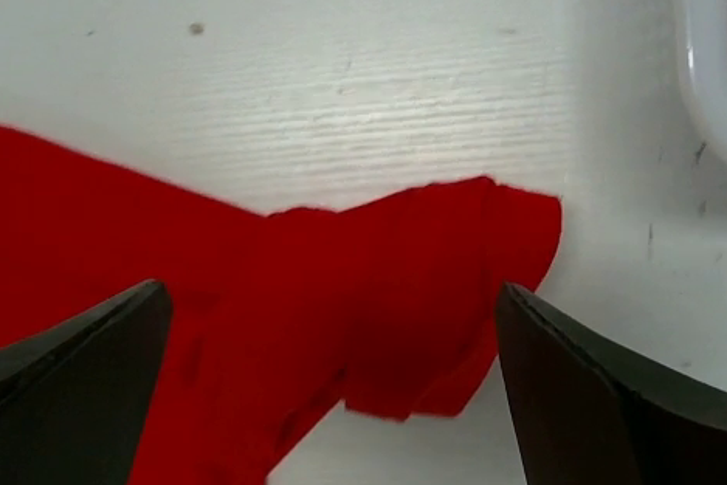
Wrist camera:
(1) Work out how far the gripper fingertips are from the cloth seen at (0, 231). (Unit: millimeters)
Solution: 231
